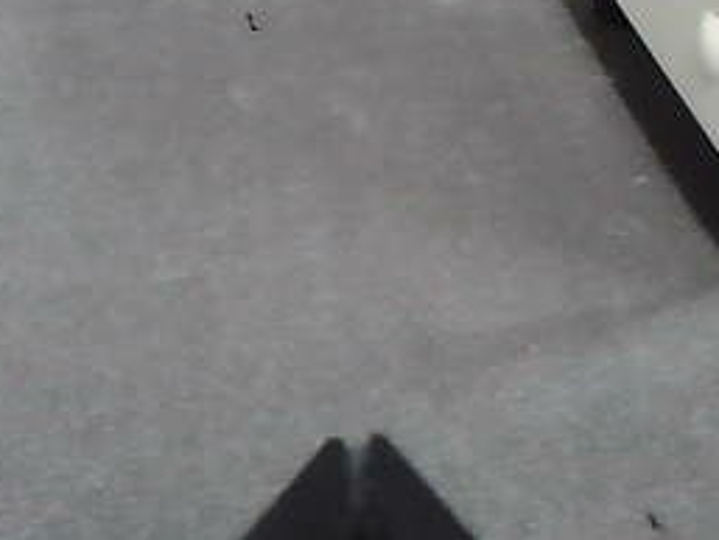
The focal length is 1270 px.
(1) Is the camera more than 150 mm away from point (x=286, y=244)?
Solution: yes
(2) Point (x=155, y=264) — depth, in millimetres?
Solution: 353
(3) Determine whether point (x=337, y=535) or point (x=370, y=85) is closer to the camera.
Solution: point (x=337, y=535)
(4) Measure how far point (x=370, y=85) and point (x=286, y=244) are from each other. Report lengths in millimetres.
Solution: 97
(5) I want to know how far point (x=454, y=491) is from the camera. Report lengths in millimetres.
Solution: 285
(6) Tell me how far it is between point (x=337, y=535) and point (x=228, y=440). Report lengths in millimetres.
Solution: 197
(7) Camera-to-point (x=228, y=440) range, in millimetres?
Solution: 299
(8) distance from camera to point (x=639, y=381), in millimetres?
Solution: 311
